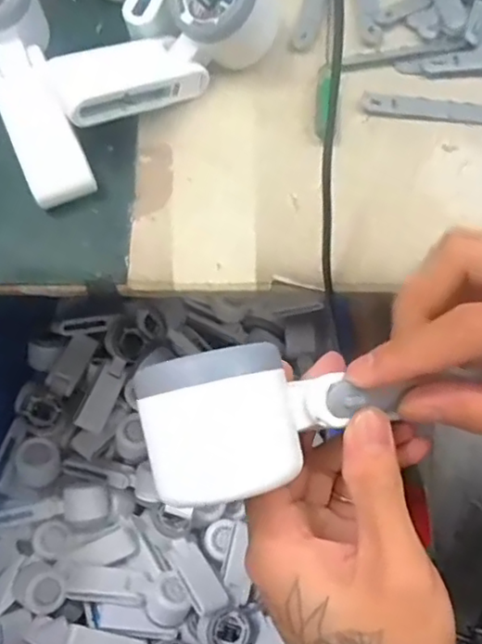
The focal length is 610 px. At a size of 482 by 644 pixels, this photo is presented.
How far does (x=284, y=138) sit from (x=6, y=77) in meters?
0.181

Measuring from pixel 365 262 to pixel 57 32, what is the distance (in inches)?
11.10

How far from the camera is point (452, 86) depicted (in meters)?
0.427

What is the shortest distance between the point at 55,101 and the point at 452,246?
0.883ft

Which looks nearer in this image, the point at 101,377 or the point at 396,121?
the point at 396,121

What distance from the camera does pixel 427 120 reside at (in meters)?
0.418

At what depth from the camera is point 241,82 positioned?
433mm

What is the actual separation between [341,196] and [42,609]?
65.0 centimetres

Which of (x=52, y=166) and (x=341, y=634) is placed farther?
(x=52, y=166)

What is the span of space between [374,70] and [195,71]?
0.125 meters

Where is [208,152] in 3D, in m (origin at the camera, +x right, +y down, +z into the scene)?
(-0.022, -0.113, 0.422)

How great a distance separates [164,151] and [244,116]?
0.195 feet

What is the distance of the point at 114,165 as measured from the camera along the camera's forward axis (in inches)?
16.59

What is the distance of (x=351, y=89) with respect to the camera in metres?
0.430

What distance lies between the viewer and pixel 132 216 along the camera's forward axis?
1.341 feet

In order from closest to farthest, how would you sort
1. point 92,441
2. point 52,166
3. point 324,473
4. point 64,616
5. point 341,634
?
1. point 341,634
2. point 324,473
3. point 52,166
4. point 64,616
5. point 92,441

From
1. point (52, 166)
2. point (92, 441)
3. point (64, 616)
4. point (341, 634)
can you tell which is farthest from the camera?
point (92, 441)

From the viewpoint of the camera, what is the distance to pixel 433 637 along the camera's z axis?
22.3 cm

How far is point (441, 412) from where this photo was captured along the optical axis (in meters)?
0.247

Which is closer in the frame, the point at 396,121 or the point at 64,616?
the point at 396,121

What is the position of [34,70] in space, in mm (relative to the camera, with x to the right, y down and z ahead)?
(-127, -154, 395)

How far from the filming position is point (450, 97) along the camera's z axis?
1.390ft

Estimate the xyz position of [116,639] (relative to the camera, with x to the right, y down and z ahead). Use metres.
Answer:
(-0.154, 0.394, 0.742)
